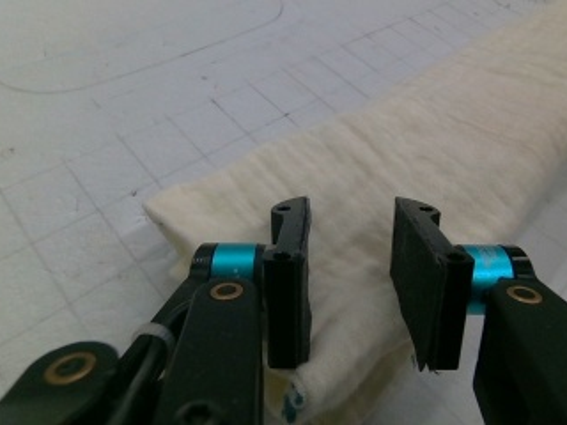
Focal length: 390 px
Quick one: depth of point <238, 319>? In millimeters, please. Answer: 64 millimeters.
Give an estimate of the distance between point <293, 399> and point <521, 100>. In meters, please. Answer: 0.176 meters.
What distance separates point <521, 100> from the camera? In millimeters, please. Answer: 177 millimeters.
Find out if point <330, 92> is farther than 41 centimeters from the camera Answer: Nope.
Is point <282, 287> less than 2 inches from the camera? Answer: Nope.
